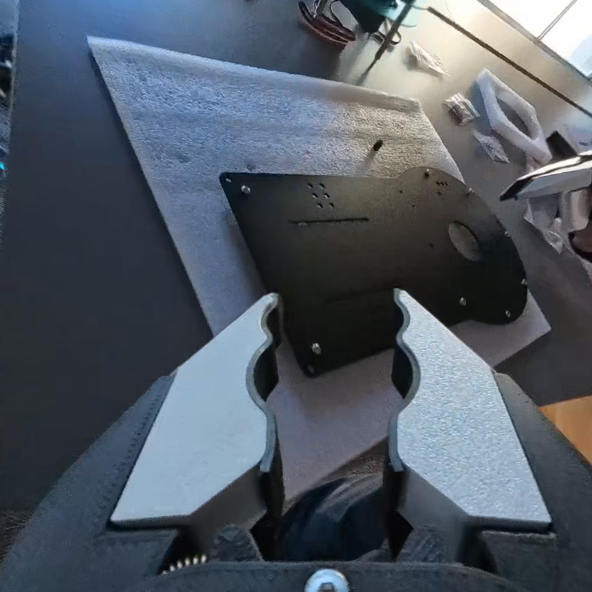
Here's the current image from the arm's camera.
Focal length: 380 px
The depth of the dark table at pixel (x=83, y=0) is 10.7 inches.
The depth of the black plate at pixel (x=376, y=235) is 10.7 inches.
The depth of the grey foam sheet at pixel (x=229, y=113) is 11.0 inches.
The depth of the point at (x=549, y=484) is 2.3 inches.
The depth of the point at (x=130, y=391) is 6.7 inches.
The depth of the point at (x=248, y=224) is 8.9 inches.
